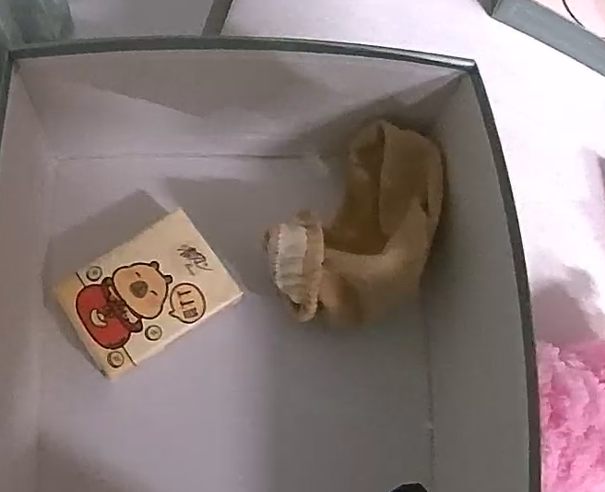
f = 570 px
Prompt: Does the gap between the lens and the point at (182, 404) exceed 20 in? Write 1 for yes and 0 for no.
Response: 0

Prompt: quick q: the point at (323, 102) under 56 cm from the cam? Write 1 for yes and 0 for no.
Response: 1

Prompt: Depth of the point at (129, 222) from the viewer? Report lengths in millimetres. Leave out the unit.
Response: 274

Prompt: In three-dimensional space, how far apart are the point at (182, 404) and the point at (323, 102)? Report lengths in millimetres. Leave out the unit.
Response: 156

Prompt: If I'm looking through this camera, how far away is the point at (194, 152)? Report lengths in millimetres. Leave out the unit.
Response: 293

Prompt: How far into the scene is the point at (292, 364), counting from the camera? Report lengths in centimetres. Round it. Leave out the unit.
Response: 27

